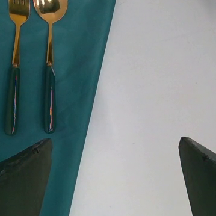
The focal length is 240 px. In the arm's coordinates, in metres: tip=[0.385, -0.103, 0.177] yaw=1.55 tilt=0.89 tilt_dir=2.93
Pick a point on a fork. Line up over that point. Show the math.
Fork: pixel (14, 59)
Going straight down, the gripper lands at: (87, 127)
Gap right in the picture ≈ -0.090 m
Gap up in the picture ≈ 0.085 m
Picture right, in the arm's axes = (cos(yaw), sin(yaw)) = (cos(1.55), sin(1.55)) = (0.021, 1.000)
Picture up, in the arm's axes = (-sin(yaw), cos(yaw)) = (-1.000, 0.021)
Move = gap right * picture right + gap up * picture up = -0.090 * (0.021, 1.000) + 0.085 * (-1.000, 0.021) = (-0.087, -0.088) m
New position = tip + move = (0.385, -0.103) + (-0.087, -0.088) = (0.298, -0.191) m
Length of the move = sqrt((-0.087)^2 + (-0.088)^2) = 0.124 m
Lined up before the move (within 0.02 m)? 0.124 >= 0.02, so no
